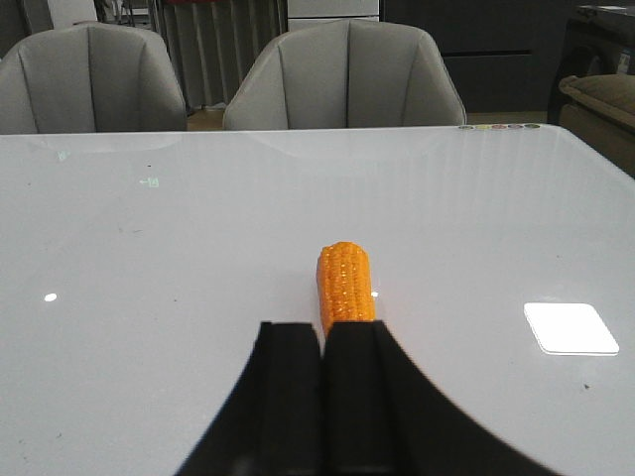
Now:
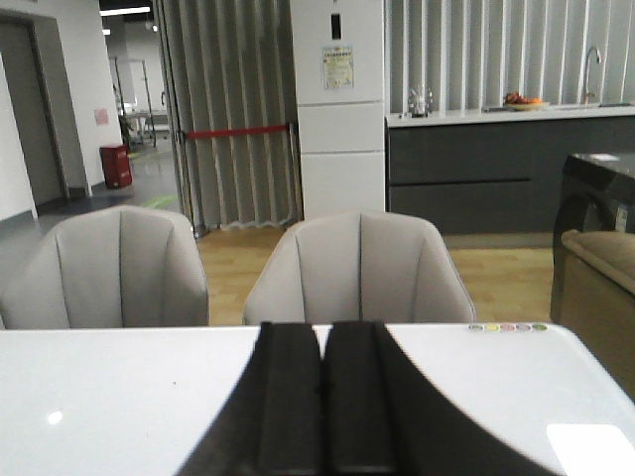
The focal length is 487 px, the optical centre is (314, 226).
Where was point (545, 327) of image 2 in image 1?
[537, 126]
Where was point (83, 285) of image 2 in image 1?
[53, 106]
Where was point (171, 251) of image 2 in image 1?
[144, 69]
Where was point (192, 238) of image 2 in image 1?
[167, 57]
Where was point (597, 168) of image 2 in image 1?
[604, 12]
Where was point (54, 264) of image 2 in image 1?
[19, 81]
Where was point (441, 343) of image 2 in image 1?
[429, 138]
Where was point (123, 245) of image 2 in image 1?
[93, 64]
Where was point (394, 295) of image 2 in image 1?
[383, 109]
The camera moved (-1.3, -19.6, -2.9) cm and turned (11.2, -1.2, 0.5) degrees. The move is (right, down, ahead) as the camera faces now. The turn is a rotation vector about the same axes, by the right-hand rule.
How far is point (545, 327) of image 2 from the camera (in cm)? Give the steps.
Same point in image 1: (537, 126)
Lens distortion: small
Corrected for the turn = (537, 126) rotated by (-11.2, 1.2, -0.5) degrees = (544, 220)
Shift in y = 220 − 327 = -107 px
Pixels from centre = 220 − 226 = -6 px
Depth = (focal length × move down − pixels from centre × move ahead) ÷ shift = (487 × (-19.6) − (-6) × (-2.9)) ÷ (-107) = (-9545.2 − 17.4) ÷ (-107) = -9562.6 ÷ (-107) = 89.4 cm
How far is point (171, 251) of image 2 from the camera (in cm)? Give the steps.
Same point in image 1: (144, 69)
Lens distortion: small
Corrected for the turn = (144, 69) rotated by (-11.2, 1.2, -0.5) degrees = (161, 171)
Shift in y = 171 − 251 = -80 px
Pixels from centre = 171 − 226 = -55 px
Depth = (focal length × move down − pixels from centre × move ahead) ÷ shift = (487 × (-19.6) − (-55) × (-2.9)) ÷ (-80) = (-9545.2 − 159.5) ÷ (-80) = -9704.7 ÷ (-80) = 121.3 cm
